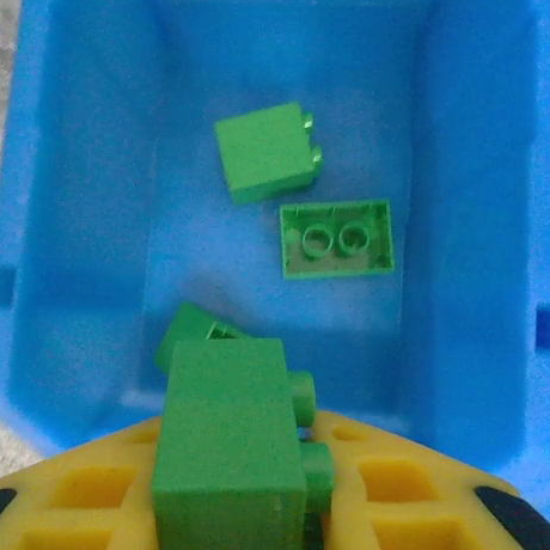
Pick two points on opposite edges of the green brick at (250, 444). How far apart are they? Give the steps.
Physical size ≈ 2.4 cm
Edges: (158, 444), (323, 444)
Size in the image = 323 - 158 = 165 px
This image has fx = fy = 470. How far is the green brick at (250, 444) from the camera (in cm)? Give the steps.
Depth = focal length × physical size / size in the image = 470 × 2.4 / 165 = 6.8 cm
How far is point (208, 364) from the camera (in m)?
0.075
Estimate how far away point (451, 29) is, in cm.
19.0
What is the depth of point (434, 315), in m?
0.187
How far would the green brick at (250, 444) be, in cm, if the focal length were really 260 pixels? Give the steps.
Depth = focal length × physical size / size in the image = 260 × 2.4 / 165 = 3.8 cm
